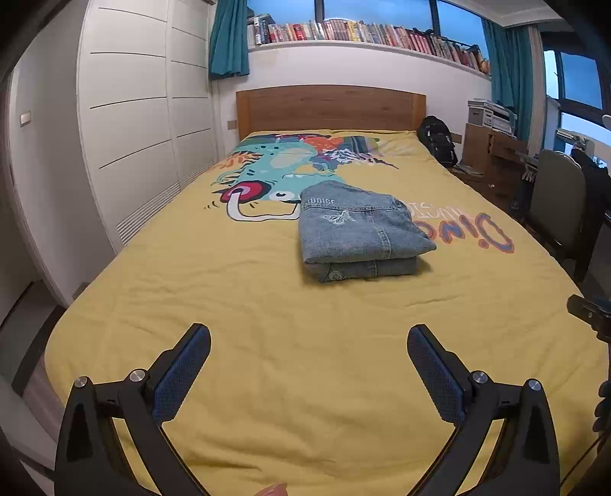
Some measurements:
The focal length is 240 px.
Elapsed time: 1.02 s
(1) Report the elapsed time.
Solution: 1.02 s
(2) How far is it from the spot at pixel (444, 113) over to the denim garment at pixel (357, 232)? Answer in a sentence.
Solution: distance from the spot at pixel (444, 113) to the denim garment at pixel (357, 232) is roughly 76.9 inches
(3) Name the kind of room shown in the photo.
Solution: A bedroom
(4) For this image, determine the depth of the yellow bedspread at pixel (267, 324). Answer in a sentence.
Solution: The image puts the yellow bedspread at pixel (267, 324) at a depth of 13.5 inches.
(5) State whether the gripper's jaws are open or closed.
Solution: Open
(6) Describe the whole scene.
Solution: Two dark gripper jaws reach over a large bed with a yellow cover decorated with cartoon artwork, and a blue denim item lies on it. Behind the wooden headboard, a long row of books lines a ledge under the windows, with teal curtains at the sides. White wardrobe doors stand on the left, and a chair and wooden furniture are on the right.
